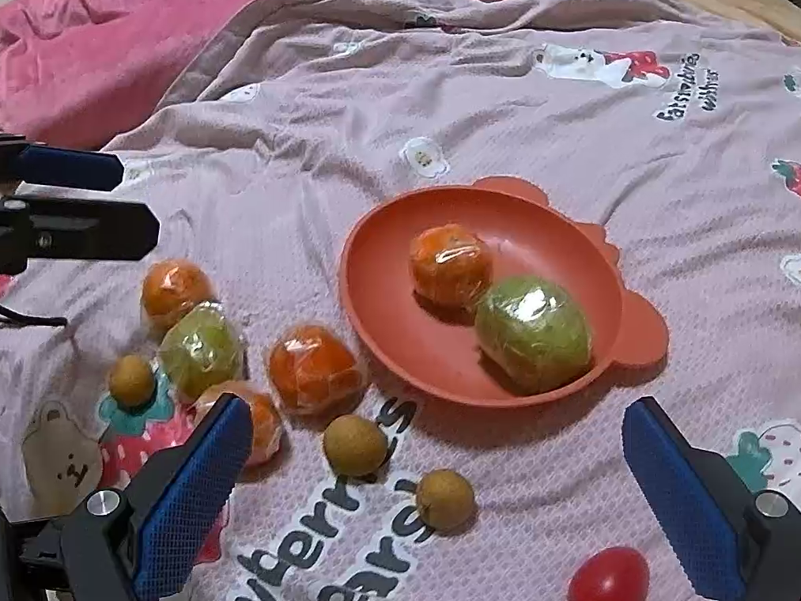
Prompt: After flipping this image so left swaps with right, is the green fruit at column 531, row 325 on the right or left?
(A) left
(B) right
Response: A

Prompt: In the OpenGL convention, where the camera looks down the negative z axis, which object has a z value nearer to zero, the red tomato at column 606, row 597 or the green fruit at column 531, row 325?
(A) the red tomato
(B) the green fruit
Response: A

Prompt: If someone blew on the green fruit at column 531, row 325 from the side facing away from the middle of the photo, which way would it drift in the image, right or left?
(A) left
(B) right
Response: A

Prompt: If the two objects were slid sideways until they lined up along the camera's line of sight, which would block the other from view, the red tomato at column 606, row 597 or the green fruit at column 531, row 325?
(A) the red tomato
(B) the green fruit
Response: A

